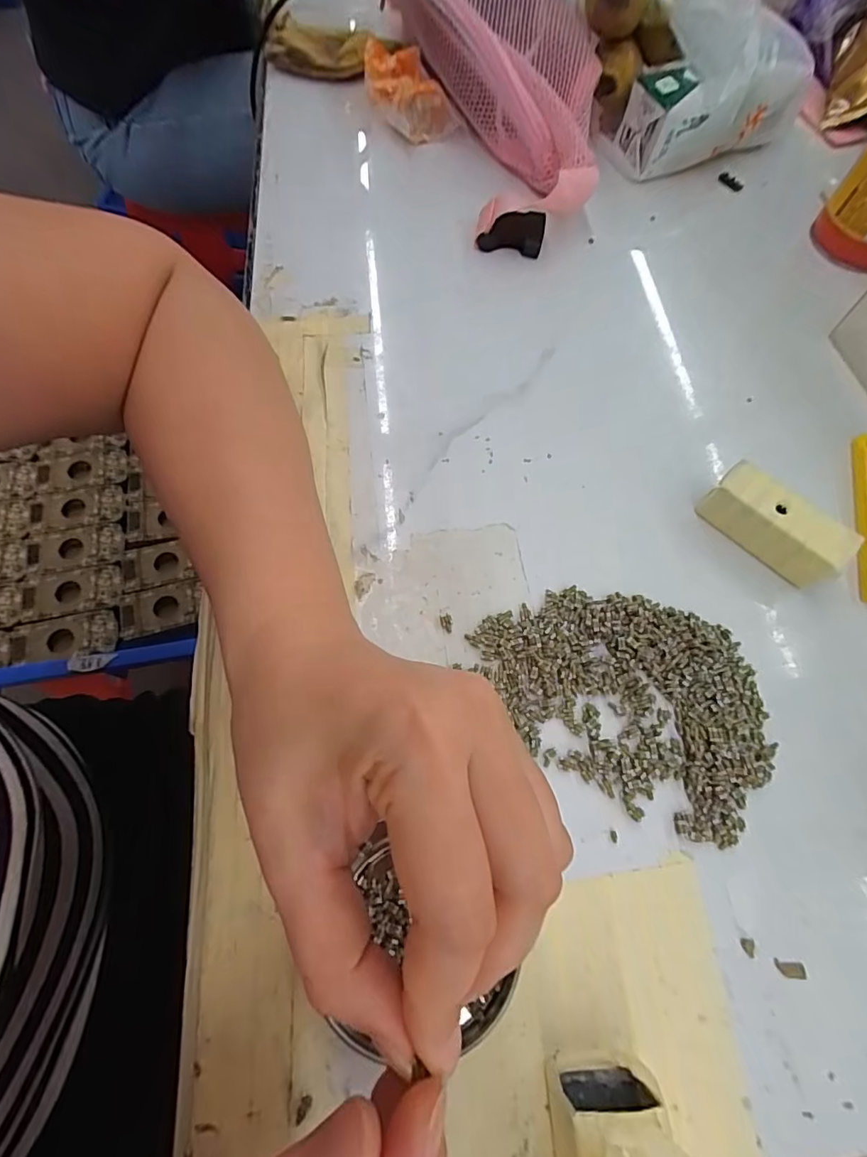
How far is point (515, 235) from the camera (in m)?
0.331
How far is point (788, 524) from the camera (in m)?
0.239
